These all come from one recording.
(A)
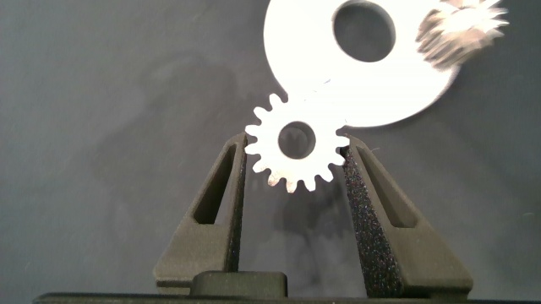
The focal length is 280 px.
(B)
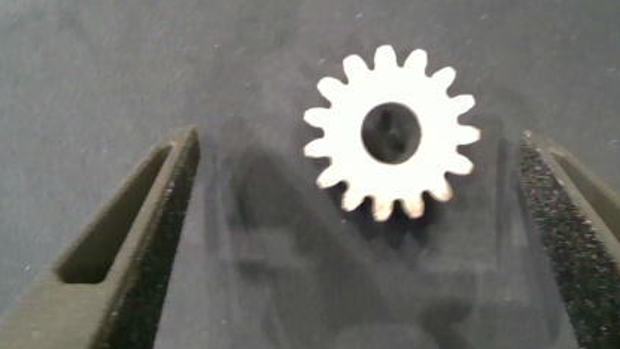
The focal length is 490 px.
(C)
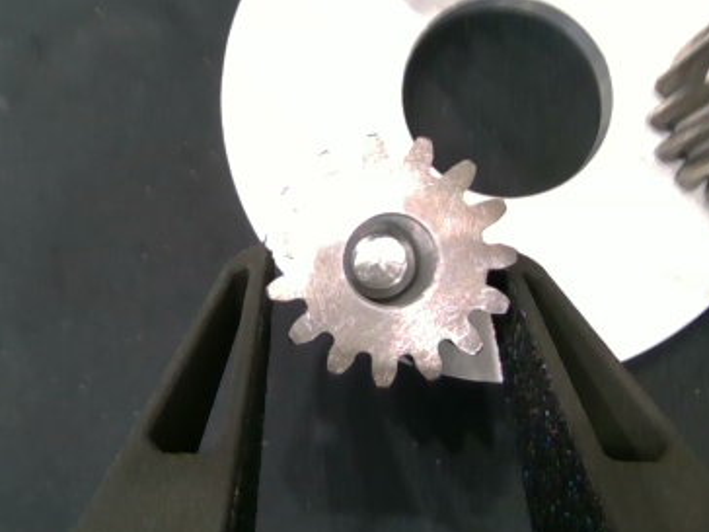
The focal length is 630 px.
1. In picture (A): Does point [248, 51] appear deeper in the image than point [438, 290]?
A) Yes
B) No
A
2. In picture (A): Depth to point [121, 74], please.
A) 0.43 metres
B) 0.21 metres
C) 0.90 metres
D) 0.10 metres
B
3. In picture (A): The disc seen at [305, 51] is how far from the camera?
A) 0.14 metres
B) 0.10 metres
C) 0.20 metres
C
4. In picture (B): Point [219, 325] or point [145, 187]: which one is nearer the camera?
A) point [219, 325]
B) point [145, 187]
B
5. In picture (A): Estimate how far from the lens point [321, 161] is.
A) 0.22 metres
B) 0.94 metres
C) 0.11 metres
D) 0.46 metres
C
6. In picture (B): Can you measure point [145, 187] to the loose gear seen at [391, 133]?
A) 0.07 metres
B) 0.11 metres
A
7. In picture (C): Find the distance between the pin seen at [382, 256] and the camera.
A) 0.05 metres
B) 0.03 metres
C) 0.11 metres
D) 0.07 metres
C
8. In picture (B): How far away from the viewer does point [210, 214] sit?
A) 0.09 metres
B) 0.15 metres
B
